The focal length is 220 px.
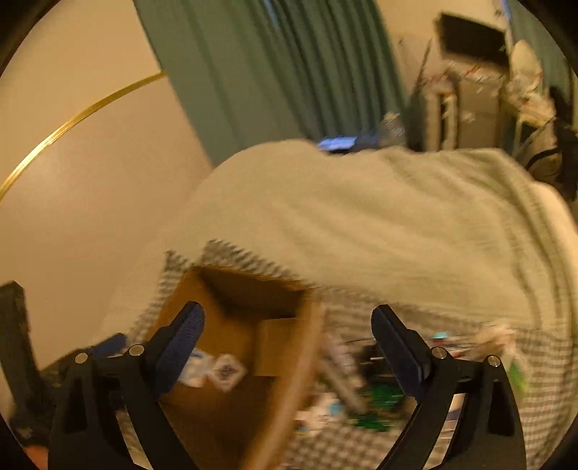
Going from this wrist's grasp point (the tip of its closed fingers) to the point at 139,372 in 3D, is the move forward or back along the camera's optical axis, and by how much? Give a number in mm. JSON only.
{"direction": "back", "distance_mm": 75}

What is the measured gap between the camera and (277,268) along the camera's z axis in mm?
449

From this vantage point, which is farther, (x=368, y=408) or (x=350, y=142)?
(x=350, y=142)

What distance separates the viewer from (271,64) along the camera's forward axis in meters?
1.157

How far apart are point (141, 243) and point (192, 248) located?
226mm

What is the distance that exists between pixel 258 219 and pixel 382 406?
479mm

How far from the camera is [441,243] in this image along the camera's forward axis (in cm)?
38.0

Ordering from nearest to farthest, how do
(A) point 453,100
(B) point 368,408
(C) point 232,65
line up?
(B) point 368,408, (C) point 232,65, (A) point 453,100

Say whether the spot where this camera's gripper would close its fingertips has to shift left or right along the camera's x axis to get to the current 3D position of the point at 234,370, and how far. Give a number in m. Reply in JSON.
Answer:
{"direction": "left", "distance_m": 0.093}

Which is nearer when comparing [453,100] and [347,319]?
[347,319]

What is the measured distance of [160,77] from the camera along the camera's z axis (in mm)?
527

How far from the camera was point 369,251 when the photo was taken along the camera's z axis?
405mm

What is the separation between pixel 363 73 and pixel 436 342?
2.174 metres

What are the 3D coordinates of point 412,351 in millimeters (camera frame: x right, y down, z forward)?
(48, 42, 69)

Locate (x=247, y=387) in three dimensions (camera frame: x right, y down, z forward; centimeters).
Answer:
(-6.6, 23.9, 30.8)

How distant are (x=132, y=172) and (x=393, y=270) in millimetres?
726

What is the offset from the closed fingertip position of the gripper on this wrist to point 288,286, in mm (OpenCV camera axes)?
(0, 19, 147)

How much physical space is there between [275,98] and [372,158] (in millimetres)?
999

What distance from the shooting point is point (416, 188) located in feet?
1.633

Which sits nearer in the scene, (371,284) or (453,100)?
(371,284)

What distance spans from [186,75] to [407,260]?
40.87 inches

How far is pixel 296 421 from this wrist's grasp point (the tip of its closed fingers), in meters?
0.247

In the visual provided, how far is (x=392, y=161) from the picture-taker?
0.592 m

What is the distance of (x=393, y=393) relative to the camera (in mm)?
240

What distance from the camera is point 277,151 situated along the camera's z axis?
2.305ft

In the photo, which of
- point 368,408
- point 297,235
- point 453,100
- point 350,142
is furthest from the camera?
point 350,142

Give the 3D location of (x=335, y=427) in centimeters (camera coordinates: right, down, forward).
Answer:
(7.0, 27.3, 23.8)
